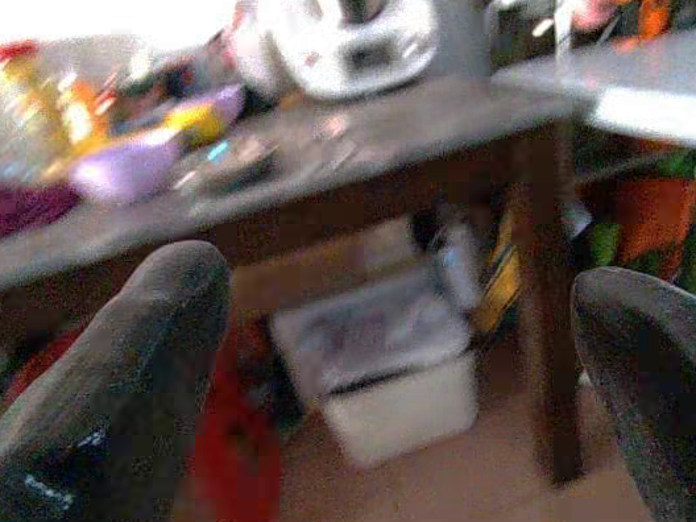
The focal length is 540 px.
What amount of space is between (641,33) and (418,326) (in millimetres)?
631

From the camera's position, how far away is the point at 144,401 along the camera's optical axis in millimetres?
67

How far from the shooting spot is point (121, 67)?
3.513 feet

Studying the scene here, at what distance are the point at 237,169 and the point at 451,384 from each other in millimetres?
618

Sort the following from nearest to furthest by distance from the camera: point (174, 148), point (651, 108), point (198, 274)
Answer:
point (198, 274) < point (651, 108) < point (174, 148)

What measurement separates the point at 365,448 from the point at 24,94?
932 millimetres

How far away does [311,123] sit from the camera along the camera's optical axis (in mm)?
827

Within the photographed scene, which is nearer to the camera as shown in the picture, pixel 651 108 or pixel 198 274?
pixel 198 274

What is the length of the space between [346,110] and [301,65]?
0.444 feet

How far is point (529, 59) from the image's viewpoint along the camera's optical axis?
1015 millimetres

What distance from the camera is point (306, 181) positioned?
0.60 m

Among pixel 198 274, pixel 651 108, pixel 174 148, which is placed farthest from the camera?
pixel 174 148

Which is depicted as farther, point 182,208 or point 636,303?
point 182,208

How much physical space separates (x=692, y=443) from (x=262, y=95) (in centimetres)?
108.6

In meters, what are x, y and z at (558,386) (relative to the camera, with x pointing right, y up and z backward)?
(0.331, -0.199, -0.831)

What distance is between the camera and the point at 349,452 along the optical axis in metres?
1.07

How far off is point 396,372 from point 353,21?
0.63m

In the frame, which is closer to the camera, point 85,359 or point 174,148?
point 85,359

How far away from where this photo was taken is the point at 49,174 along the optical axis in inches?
33.30

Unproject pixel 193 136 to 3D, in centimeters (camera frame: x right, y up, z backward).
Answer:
(-24.7, 19.9, -85.0)

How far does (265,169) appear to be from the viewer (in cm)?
63.9

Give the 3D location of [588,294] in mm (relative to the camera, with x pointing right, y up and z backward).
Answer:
(44, -6, -97)

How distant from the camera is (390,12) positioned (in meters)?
0.93
